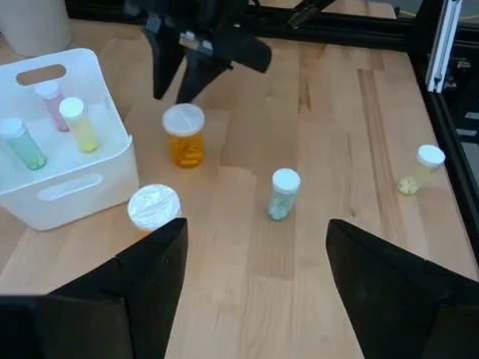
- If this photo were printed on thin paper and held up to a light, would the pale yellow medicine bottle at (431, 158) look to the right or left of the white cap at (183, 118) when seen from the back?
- left
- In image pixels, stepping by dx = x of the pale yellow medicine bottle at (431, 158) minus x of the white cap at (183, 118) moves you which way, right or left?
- right
